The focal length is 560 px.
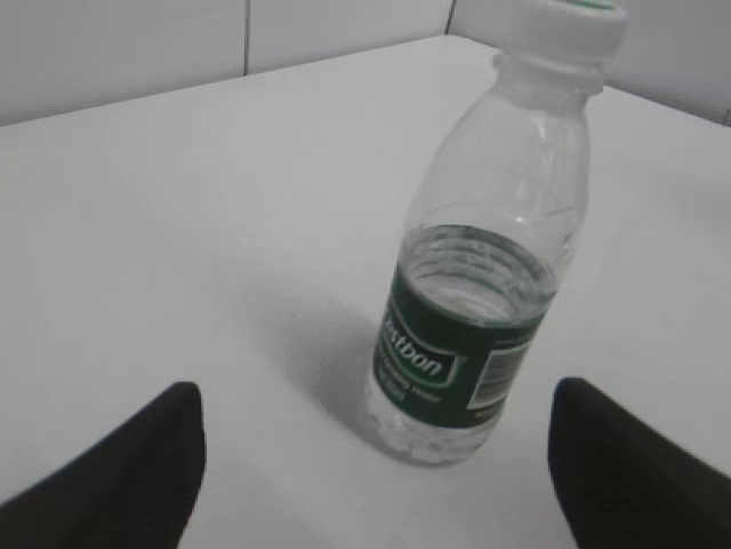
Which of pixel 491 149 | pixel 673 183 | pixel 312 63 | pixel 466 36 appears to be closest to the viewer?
pixel 491 149

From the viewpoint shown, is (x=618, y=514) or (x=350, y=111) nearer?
(x=618, y=514)

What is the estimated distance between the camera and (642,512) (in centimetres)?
7.6

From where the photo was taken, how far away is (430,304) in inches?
7.36

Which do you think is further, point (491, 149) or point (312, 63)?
point (312, 63)

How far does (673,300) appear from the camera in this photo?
34.8cm

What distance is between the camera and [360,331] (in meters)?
0.28

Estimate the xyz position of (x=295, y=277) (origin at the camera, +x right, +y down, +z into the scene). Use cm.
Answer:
(-3.9, 1.2, 31.4)

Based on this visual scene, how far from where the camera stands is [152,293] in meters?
0.29

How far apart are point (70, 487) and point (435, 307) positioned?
130 mm

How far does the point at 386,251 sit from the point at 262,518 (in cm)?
18.4

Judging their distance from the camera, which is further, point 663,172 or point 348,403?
point 663,172

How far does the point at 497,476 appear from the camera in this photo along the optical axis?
0.23 metres

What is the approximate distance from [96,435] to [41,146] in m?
0.26

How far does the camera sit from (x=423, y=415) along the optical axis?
0.21 meters

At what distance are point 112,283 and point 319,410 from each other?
0.13 meters

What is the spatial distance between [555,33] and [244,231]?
234 mm

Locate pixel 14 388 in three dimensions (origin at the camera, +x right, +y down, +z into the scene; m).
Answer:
(-0.142, 0.054, 0.229)

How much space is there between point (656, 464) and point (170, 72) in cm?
51.5

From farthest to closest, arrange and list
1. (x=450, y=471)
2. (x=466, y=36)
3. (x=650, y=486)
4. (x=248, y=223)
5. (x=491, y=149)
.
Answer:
1. (x=466, y=36)
2. (x=248, y=223)
3. (x=450, y=471)
4. (x=491, y=149)
5. (x=650, y=486)

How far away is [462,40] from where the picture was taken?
2.670 feet

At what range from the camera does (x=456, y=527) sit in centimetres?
20.6

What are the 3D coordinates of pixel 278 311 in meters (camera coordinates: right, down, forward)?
(-0.045, 0.029, 0.289)
